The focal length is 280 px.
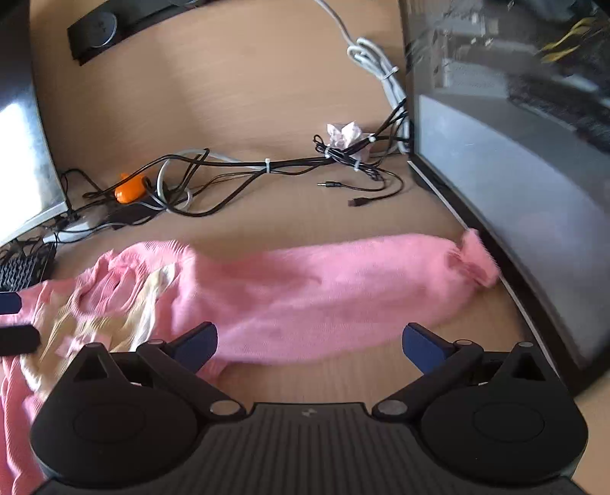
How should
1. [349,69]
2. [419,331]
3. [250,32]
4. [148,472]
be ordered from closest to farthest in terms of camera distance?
[148,472]
[419,331]
[250,32]
[349,69]

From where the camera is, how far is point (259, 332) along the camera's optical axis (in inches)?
9.12

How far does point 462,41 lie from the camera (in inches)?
8.08

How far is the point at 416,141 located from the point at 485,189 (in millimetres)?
150

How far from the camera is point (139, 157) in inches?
15.74

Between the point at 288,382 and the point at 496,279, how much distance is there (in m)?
0.21

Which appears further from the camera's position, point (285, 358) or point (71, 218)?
point (71, 218)

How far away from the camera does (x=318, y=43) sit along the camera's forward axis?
0.30 meters

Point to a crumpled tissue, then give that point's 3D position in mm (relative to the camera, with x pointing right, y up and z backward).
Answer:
(345, 133), at (51, 179, -377)

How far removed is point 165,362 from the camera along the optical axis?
0.241 feet

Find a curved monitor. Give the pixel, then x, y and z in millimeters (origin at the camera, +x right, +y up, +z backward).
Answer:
(515,183), at (153, 57, -167)

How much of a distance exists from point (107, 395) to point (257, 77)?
0.41 meters

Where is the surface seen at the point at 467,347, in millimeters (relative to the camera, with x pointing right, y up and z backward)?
(53, -30, -82)

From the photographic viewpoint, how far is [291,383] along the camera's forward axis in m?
0.20

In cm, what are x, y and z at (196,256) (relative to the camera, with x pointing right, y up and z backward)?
(-10.5, 0.3, -25.0)

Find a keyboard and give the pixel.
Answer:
(23, 267)

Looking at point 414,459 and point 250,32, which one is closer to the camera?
point 414,459

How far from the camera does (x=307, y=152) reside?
0.42 m

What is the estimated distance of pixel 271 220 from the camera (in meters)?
0.34

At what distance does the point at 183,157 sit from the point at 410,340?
1.190 ft
